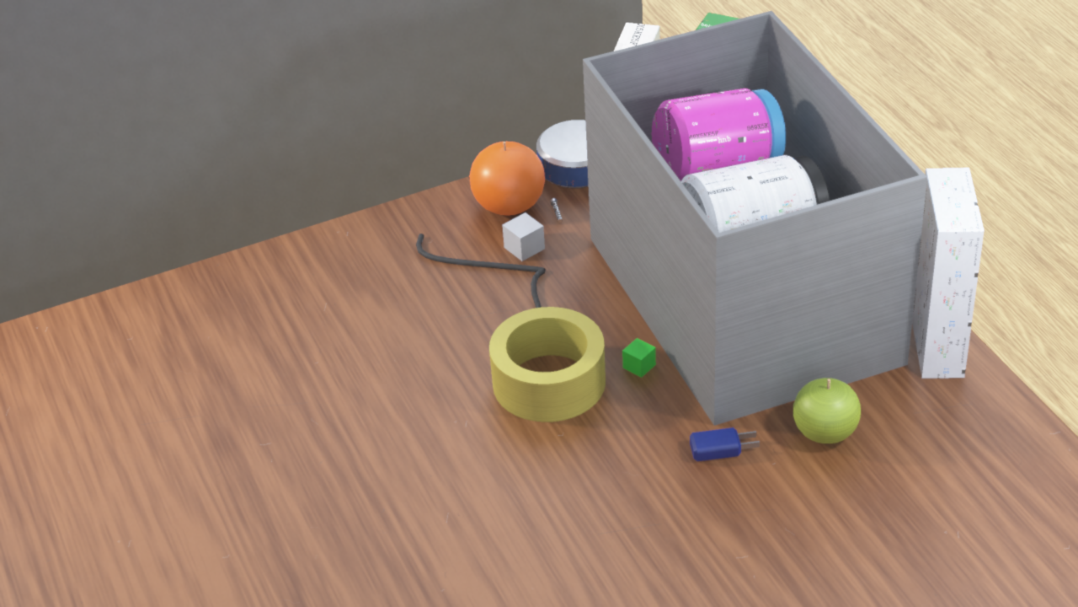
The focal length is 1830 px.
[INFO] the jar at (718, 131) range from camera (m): 1.7
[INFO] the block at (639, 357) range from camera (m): 1.7
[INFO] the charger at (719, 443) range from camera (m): 1.6
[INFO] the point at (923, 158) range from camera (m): 3.1
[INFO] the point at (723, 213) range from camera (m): 1.7
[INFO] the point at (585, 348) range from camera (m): 1.7
